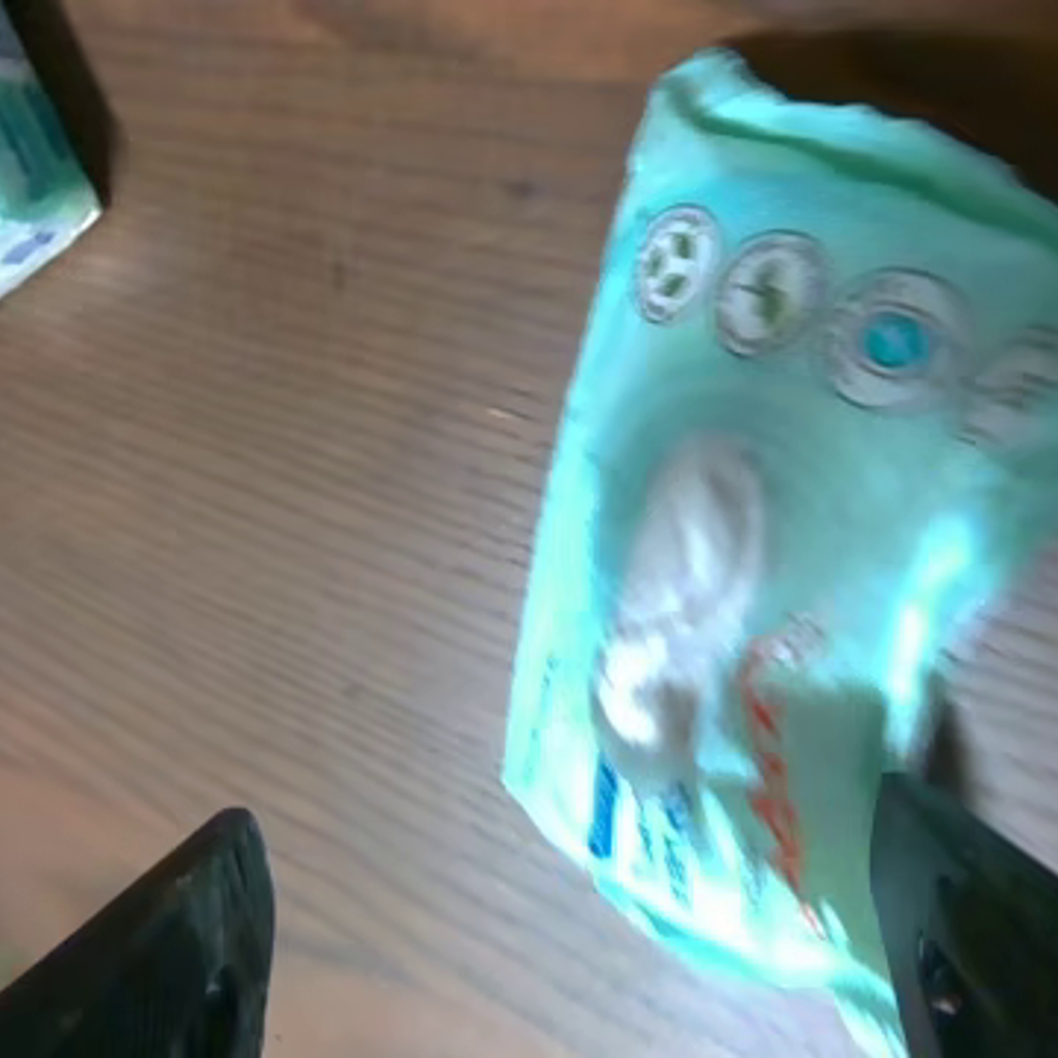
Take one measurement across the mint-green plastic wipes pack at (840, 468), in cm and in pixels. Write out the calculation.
Actual size ~ 9.8 cm
Edges: (592, 874), (1016, 182)
Apparent size = sqrt((1016 - 592)**2 + (874 - 182)**2) = 812 px
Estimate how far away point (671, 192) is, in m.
0.12
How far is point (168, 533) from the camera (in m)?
0.20
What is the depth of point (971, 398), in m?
0.09
